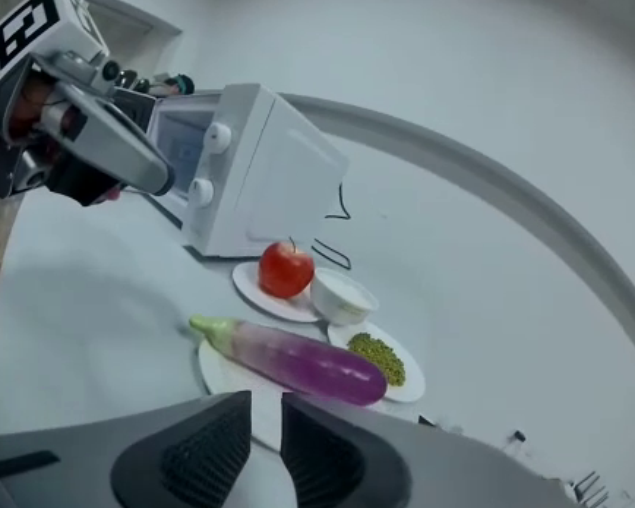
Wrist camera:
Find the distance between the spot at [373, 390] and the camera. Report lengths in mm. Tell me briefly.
Measured from the camera, the spot at [373, 390] is 148 mm away.

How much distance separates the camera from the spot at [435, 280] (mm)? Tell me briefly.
The camera sees the spot at [435, 280] at a depth of 1213 mm.

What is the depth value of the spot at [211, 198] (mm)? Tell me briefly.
The z-distance from the camera to the spot at [211, 198] is 272 mm.

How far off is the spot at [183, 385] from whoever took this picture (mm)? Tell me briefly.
Seen from the camera, the spot at [183, 385] lies at a depth of 123 mm.

